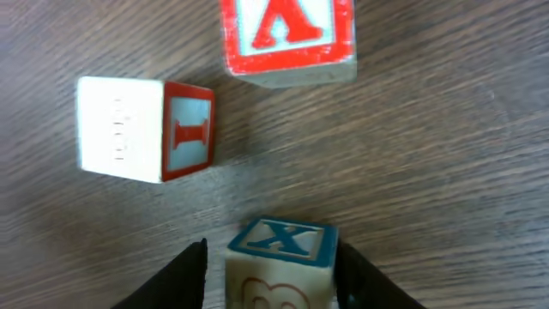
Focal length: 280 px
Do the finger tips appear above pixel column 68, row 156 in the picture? No.
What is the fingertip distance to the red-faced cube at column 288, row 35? 0.069 m.
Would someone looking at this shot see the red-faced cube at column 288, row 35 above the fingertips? Yes.
